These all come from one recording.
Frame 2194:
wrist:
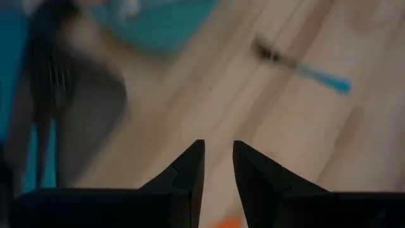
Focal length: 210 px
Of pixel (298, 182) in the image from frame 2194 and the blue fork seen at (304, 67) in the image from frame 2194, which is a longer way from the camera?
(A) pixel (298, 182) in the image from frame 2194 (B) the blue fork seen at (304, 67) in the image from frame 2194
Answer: (B)
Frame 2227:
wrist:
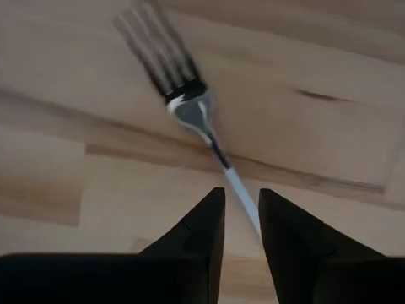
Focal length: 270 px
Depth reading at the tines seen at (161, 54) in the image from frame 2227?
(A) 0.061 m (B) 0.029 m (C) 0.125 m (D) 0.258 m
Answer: (C)
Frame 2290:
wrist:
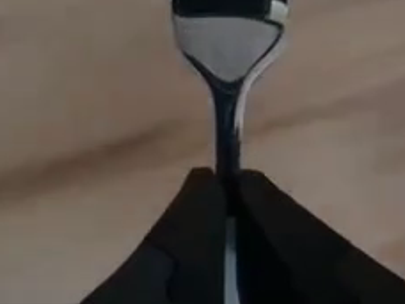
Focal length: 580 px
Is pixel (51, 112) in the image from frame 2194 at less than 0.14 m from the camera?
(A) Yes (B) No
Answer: (B)
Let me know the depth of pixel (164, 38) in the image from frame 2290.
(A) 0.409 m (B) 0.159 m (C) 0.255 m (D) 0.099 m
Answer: (B)
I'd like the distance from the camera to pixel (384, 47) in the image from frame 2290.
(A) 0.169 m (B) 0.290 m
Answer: (A)
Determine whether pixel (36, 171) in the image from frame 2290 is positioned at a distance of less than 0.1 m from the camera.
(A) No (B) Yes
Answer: (A)
